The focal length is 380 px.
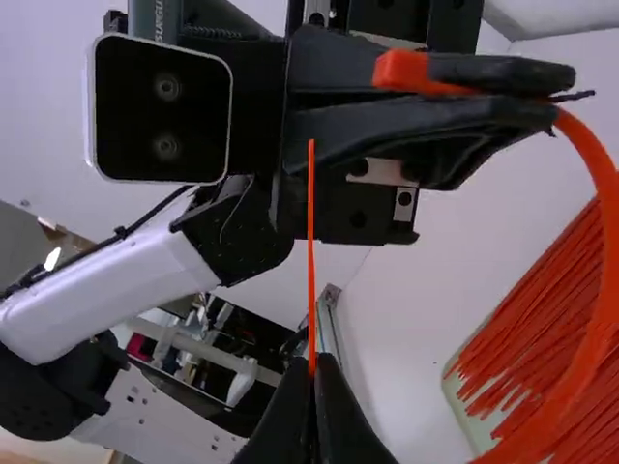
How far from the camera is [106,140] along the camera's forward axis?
0.364ft

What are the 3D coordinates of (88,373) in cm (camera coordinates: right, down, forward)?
(-19.3, 11.9, 32.7)

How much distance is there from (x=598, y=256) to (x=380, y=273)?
42.2 cm

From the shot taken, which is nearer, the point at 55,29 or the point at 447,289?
the point at 447,289

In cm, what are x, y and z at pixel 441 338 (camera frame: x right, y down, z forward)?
(18.1, 14.2, 52.3)

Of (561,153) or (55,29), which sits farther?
(55,29)

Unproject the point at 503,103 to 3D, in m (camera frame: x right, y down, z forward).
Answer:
(0.035, -0.024, 0.069)

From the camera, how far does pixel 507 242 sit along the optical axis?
0.50m

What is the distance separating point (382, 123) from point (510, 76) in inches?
1.20

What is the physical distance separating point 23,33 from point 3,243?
2.50m

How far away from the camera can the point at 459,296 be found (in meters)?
0.53

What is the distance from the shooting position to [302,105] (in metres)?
0.13

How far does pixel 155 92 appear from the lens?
0.12 m

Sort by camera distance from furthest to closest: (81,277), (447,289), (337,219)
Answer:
(447,289) → (81,277) → (337,219)

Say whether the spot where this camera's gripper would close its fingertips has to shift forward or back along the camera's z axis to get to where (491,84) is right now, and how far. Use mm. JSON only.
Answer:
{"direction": "back", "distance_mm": 24}

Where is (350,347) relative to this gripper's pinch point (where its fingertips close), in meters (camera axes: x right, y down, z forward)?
(0.076, 0.180, 0.638)

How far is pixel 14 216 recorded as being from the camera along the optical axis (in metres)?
2.51

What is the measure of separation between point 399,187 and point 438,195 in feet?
1.92

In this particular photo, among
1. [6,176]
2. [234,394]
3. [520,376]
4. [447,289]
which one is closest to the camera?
[520,376]

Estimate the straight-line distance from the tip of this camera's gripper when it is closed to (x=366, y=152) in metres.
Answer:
0.06

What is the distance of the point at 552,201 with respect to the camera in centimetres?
46.1

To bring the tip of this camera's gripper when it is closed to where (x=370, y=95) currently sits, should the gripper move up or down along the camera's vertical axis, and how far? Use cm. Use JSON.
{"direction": "up", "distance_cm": 7.3}

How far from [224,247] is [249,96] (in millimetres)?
115

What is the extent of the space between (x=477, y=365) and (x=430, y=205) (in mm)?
341

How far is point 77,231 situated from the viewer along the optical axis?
788 millimetres

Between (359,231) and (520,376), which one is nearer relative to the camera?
(359,231)

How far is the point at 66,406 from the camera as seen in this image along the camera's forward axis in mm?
303
